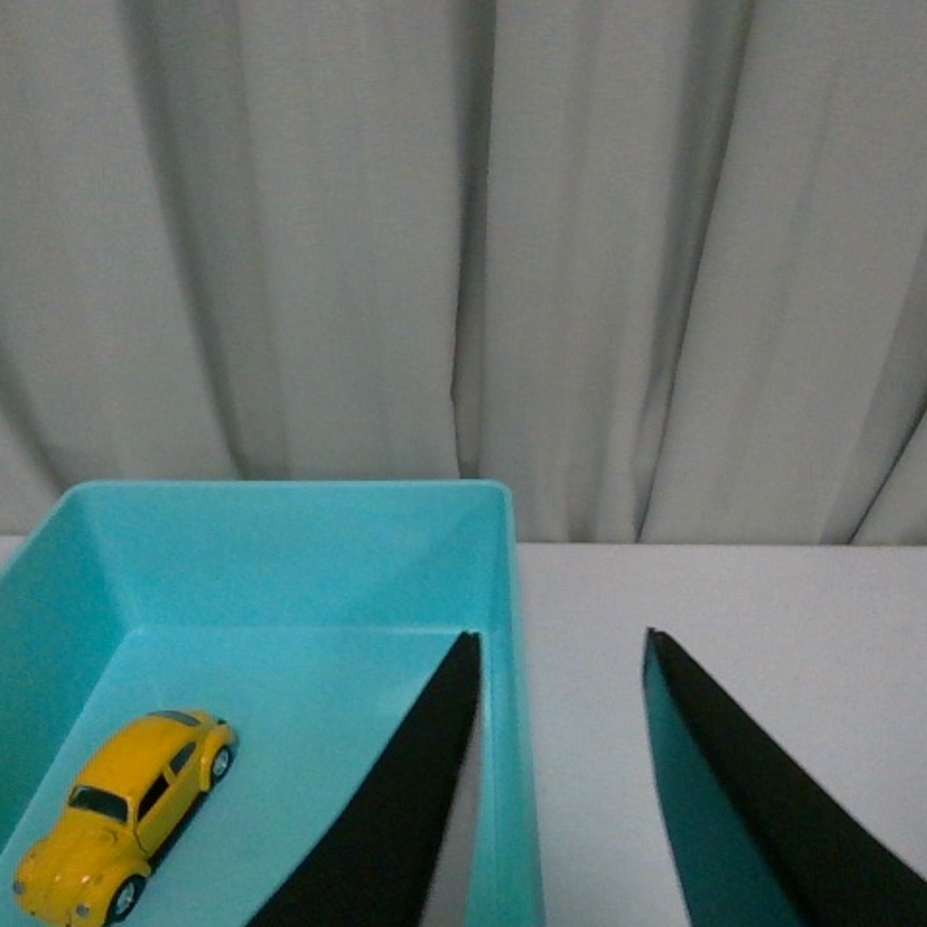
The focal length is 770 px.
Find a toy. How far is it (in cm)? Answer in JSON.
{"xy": [84, 877], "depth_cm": 29.5}
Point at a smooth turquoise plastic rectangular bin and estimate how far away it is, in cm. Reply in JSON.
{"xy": [294, 609], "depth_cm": 46.0}
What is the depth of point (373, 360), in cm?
45.7
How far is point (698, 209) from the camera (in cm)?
42.0
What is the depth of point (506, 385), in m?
0.47
